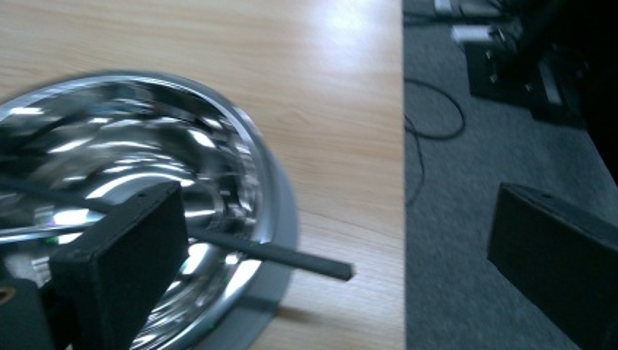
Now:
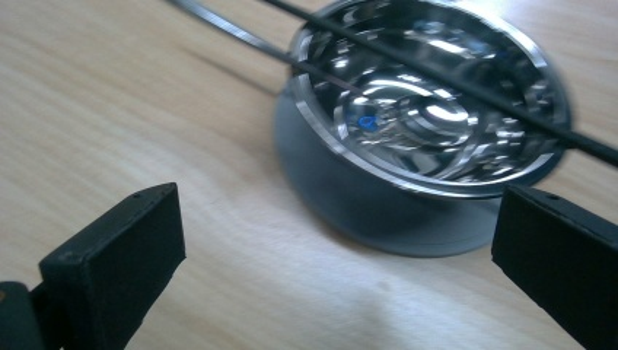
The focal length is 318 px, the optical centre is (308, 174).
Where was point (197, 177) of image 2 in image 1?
out of view
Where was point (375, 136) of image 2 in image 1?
hidden
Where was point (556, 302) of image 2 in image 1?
on the gripper
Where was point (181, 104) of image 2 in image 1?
out of view
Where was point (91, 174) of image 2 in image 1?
out of view
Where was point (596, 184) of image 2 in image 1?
[364, 226]
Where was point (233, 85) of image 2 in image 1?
out of view
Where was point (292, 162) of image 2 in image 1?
out of view
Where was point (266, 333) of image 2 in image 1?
out of view
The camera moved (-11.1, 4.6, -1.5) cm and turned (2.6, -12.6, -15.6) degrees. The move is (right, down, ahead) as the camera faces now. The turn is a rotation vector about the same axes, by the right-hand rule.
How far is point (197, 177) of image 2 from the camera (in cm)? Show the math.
Same point in image 1: out of view, so can't triangulate
Estimated depth ≈ 17.2 cm
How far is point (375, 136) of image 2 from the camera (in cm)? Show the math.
Same point in image 1: hidden, so can't triangulate
Estimated depth ≈ 18.6 cm
